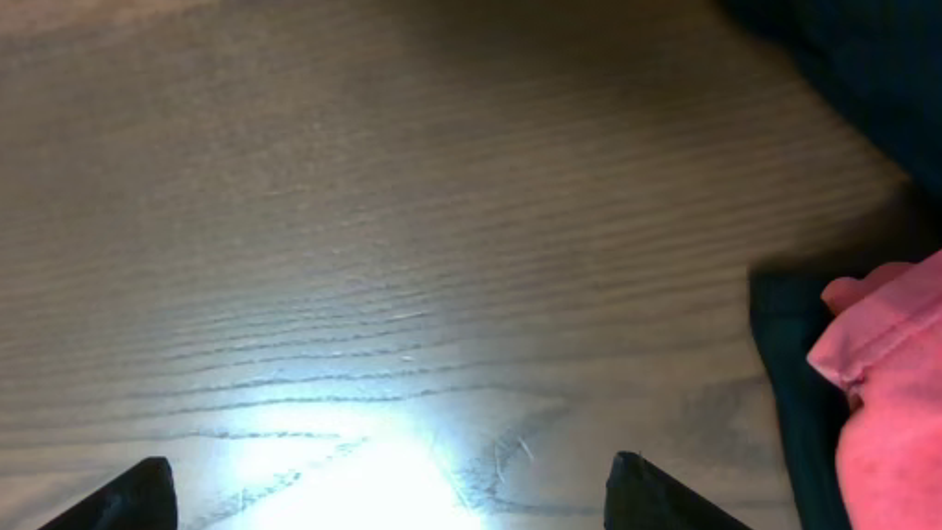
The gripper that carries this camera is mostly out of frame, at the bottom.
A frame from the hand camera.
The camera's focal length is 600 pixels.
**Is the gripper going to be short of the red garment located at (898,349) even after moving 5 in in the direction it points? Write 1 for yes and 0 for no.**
0

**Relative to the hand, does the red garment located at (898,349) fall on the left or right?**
right

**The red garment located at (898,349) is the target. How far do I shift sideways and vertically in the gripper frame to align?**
6.7 in to the right, then 1.2 in down

